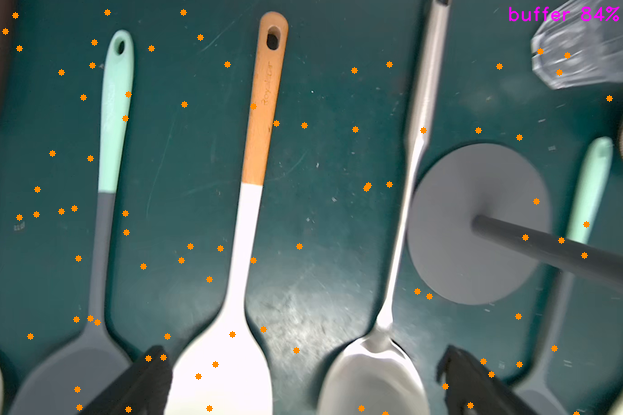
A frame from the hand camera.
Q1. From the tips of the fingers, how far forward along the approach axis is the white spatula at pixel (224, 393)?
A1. 97 mm

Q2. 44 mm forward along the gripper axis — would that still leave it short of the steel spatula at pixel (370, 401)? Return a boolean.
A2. True

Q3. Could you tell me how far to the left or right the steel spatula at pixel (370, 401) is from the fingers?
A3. Right 60 mm

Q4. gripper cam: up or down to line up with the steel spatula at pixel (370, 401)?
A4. Down

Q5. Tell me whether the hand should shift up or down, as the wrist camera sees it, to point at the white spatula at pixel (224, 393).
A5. Down

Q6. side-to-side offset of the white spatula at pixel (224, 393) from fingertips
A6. Left 70 mm

